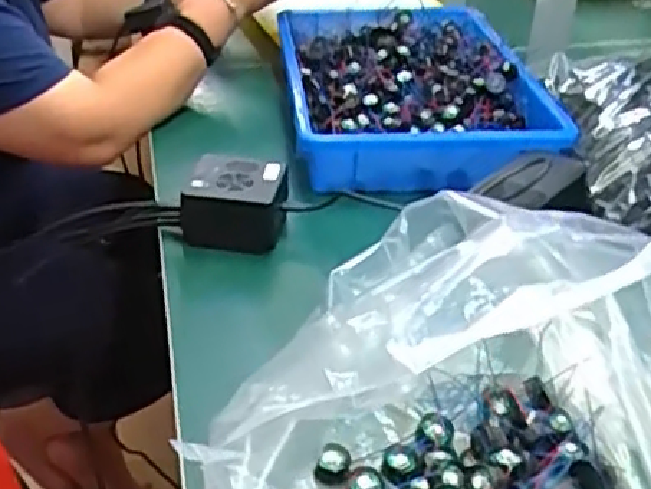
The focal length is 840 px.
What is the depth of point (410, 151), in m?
0.89
